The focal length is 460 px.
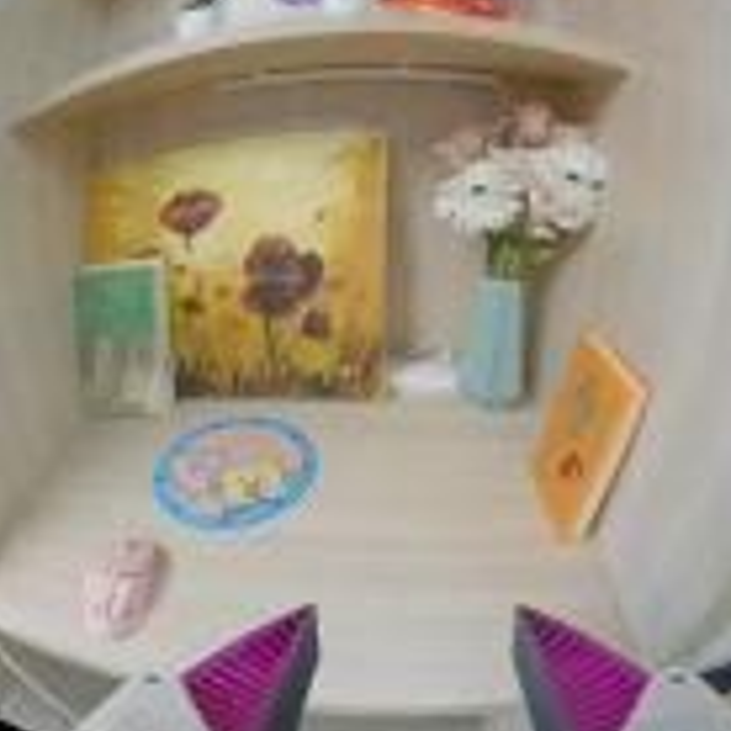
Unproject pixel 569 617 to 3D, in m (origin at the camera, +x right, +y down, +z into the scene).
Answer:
(0.190, 0.232, 0.358)

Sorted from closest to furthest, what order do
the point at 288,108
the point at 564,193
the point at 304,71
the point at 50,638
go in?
the point at 50,638 < the point at 564,193 < the point at 304,71 < the point at 288,108

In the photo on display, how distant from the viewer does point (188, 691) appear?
8.4 centimetres

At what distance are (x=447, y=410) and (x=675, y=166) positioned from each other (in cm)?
47.4

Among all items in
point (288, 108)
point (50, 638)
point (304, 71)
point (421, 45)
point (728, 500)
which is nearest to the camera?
point (728, 500)

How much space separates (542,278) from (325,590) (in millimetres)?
537

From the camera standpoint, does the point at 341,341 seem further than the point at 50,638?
Yes

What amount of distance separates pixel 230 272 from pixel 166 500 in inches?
13.09

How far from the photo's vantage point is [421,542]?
0.457 m

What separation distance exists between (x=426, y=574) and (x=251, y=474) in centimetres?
25.5

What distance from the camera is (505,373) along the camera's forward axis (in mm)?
627

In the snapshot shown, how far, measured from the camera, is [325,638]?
14.04 inches

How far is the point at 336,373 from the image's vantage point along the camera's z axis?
2.252 feet

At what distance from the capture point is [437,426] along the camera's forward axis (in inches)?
25.46

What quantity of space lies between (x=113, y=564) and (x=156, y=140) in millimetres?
628

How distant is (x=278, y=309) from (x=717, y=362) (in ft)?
1.830

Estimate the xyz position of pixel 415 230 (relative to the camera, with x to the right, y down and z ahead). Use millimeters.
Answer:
(73, -209, 690)

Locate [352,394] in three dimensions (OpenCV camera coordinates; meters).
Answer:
(-0.020, 0.042, 0.694)

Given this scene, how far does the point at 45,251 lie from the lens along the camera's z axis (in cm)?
55.5

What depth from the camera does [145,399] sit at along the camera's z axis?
26.48 inches

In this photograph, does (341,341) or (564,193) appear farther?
(341,341)

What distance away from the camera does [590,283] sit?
0.492 meters

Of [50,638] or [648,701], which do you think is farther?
[50,638]
